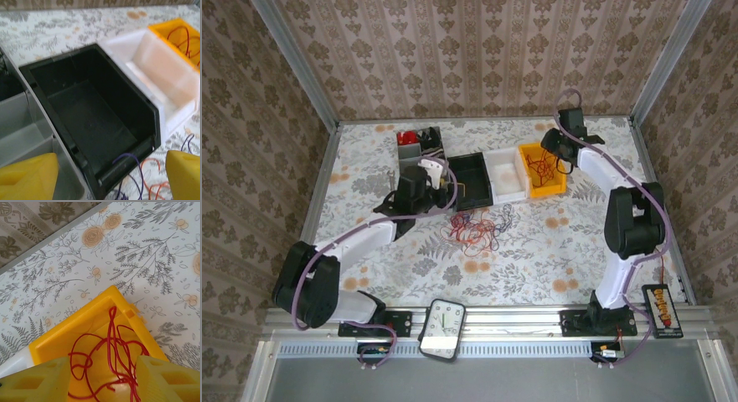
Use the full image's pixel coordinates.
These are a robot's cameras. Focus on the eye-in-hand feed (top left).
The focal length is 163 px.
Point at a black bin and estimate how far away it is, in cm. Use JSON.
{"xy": [90, 113], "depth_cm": 27.0}
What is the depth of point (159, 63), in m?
0.31
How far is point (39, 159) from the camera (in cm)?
8.1
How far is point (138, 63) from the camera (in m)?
0.35
